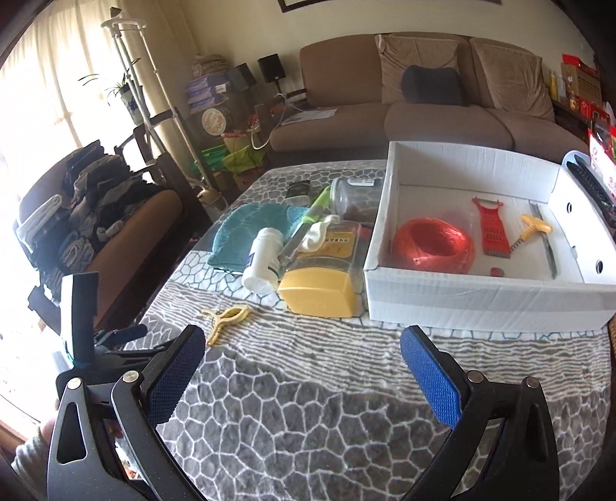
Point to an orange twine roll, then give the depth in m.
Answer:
[433, 243], 0.244 m

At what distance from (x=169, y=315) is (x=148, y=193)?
30.28 inches

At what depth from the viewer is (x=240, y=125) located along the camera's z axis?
1.571m

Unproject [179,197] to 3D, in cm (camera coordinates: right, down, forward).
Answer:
(-53.9, -25.4, 91.4)

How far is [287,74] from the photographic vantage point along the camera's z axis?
142.7 cm

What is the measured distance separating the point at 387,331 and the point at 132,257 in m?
0.877

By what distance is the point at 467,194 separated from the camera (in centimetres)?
37.3

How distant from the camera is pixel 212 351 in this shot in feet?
0.987

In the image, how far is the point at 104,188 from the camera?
28.49 inches

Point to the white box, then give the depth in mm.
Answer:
(485, 297), 169 mm

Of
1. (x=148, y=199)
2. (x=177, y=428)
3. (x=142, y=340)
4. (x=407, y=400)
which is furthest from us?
(x=148, y=199)

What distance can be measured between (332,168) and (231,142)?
3.587 feet

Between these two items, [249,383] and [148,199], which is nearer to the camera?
[249,383]

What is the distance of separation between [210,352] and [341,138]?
101.6cm

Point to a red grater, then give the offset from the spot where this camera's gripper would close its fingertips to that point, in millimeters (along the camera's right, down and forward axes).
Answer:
(491, 227), offset (317, -84, 175)

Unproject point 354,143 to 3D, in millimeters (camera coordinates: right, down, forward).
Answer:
(236, -515, 983)

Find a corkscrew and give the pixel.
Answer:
(533, 227)

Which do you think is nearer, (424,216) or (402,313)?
(402,313)

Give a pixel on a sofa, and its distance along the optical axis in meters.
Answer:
[435,123], 0.794 meters

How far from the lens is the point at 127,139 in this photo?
3.079ft

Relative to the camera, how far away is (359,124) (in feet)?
3.103

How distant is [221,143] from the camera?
63.02 inches
